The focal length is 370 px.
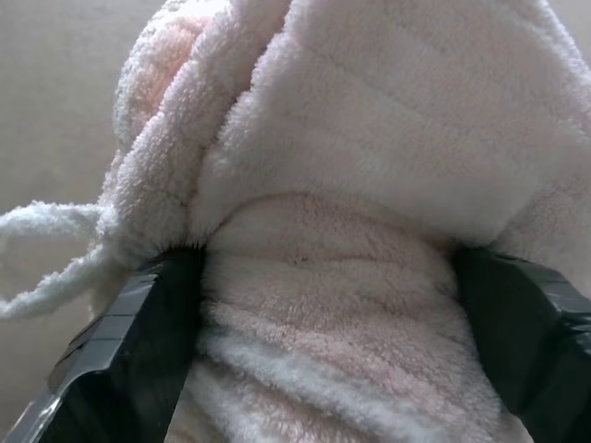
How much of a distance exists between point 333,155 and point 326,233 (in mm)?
17

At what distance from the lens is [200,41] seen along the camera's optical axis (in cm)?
7.0

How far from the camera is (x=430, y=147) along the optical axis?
0.073m

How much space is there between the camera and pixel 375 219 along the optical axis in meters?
0.081

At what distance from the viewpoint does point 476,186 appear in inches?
3.03

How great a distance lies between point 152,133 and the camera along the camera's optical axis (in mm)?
73

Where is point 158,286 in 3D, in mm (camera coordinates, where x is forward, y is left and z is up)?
(69, 25, -13)

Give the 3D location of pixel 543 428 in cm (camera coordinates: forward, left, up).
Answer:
(6.3, -4.4, -3.7)

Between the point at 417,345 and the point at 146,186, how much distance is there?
0.064 metres

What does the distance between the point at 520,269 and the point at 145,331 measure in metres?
0.073

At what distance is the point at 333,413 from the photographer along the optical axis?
63 mm

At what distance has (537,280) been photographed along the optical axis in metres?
0.069

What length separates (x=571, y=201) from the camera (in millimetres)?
80

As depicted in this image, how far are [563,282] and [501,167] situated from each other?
0.026 metres

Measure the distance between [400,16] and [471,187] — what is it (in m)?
0.037

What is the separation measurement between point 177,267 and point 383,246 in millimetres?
44

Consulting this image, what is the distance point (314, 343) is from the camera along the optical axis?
0.223 ft

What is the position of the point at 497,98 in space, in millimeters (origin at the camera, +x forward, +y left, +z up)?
(75, -43, 26)
